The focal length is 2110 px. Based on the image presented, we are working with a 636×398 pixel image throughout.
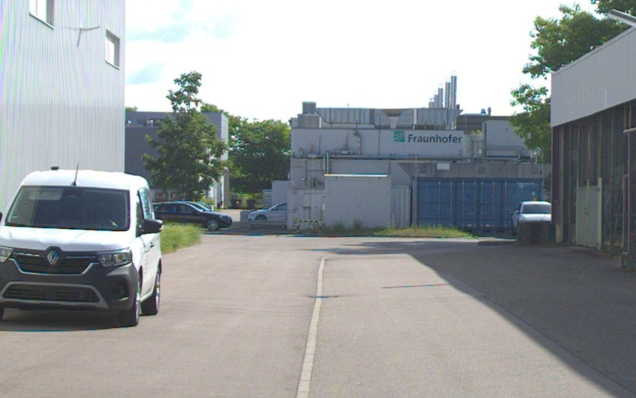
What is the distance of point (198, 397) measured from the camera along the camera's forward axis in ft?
54.1

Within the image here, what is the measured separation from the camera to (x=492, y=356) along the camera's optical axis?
20474mm

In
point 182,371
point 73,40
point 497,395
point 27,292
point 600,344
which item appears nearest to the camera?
point 497,395

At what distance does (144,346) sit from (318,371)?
266cm

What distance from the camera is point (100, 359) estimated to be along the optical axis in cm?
1963

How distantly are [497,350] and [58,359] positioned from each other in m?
4.63

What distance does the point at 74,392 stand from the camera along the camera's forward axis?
1649 centimetres

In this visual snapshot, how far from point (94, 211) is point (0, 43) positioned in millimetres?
16592

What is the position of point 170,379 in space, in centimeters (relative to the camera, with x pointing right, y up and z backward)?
(-125, -152, -1791)

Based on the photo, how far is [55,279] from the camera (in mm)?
23655

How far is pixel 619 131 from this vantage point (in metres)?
60.0

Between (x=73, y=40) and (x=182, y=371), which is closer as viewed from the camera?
(x=182, y=371)

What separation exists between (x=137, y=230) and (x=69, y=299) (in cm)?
129

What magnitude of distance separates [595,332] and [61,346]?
6.30m

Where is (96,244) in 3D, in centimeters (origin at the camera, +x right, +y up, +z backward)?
(-250, -51, -2383)

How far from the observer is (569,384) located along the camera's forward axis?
17.3m

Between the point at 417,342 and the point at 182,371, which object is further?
the point at 417,342

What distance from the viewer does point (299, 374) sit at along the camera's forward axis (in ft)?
62.2

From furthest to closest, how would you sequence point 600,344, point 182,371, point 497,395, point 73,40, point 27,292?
point 73,40 > point 27,292 > point 600,344 > point 182,371 > point 497,395

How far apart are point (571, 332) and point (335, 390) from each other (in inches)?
265

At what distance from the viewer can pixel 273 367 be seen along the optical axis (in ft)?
64.2

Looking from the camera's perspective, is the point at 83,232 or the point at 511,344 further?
the point at 83,232

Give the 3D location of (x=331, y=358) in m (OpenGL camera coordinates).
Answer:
(0.13, -1.57, -20.83)
